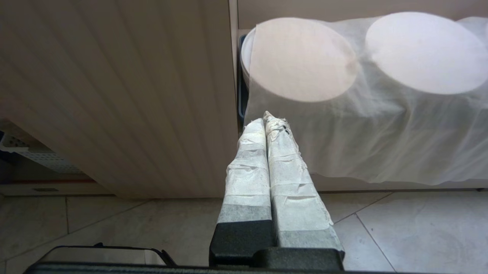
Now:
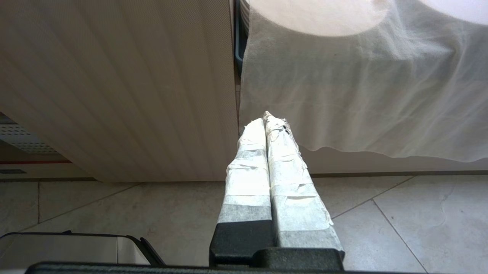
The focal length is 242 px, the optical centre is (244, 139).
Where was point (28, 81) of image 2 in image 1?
[81, 131]
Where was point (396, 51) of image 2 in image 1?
[361, 110]
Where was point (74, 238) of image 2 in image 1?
[110, 250]
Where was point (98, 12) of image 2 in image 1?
[143, 95]
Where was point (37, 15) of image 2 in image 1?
[99, 96]
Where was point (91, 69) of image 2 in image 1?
[130, 124]
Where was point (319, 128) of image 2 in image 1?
[306, 160]
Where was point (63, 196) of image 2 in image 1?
[87, 210]
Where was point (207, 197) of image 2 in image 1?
[213, 211]
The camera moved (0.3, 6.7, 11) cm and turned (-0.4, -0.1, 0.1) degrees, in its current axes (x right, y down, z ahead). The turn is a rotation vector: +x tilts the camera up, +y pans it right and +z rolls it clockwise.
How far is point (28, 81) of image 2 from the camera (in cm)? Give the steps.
Match in image 1: (81, 131)
Lens distortion: small
With the camera's turn undone = (81, 131) rotated by (0.4, 0.1, -0.1) degrees = (82, 130)
Parallax in x = 82 - 28 = 54 px
Pixels from centre = 82 - 244 = -162 px
Depth = (focal length * move right - pixels from centre * move ahead) / parallax = (242 * 0.3 - (-162) * 11) / 54 = (72.6 - (-1782)) / 54 = 1854.6 / 54 = 34.3 cm
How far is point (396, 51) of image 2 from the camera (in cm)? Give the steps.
Match in image 1: (361, 110)
Lens distortion: small
With the camera's turn undone = (361, 110) rotated by (0.4, 0.1, -0.1) degrees = (362, 108)
Parallax in y = 108 - 51 = 57 px
Pixels from centre = 108 - 139 = -31 px
Depth = (focal length * move down - pixels from centre * move ahead) / parallax = (242 * 6.7 - (-31) * 11) / 57 = (1621.4 - (-341)) / 57 = 1962.4 / 57 = 34.4 cm
